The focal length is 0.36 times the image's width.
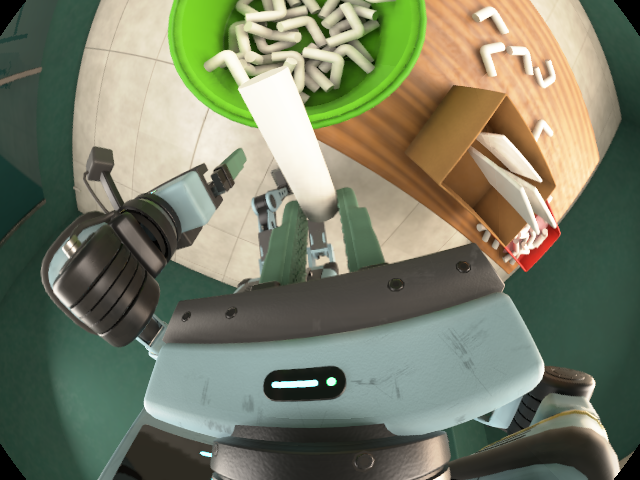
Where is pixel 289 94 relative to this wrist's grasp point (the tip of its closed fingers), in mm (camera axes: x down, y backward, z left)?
(-39, 69, 14)

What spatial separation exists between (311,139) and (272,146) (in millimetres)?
19

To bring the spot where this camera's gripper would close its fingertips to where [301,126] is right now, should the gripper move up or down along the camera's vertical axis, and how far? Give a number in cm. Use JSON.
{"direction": "up", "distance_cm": 2.9}

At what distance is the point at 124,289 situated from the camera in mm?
108

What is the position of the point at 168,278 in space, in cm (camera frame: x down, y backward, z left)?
(33.6, -167.4, 132.3)

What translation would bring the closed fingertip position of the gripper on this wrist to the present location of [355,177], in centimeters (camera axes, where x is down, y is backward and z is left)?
(-37.0, -123.6, -22.2)

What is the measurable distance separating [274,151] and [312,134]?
20 mm

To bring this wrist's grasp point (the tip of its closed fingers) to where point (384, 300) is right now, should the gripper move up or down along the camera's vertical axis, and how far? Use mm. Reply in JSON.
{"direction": "down", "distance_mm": 38}

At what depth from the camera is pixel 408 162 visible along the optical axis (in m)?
0.60

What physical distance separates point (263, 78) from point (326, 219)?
0.09 meters

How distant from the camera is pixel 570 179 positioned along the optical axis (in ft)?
1.89

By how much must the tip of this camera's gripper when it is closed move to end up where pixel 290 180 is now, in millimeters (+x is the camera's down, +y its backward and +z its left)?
(-9, 33, 17)

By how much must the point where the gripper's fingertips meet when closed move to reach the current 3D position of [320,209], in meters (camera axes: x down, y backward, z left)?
(0.004, 0.018, 0.001)

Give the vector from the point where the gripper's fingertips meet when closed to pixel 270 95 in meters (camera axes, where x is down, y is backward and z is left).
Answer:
(-0.036, 0.073, 0.021)

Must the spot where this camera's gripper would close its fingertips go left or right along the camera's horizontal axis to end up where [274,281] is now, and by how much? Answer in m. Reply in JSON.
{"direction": "left", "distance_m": 0.019}

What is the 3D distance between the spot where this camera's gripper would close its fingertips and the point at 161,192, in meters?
0.15

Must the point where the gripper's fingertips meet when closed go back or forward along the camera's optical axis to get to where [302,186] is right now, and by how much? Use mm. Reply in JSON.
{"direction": "back", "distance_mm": 32}

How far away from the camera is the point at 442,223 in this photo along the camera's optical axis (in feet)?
5.27

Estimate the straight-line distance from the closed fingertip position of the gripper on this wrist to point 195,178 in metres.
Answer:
0.12

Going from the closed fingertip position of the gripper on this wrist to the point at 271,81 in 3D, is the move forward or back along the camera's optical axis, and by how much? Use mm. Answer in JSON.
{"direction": "back", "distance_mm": 77}
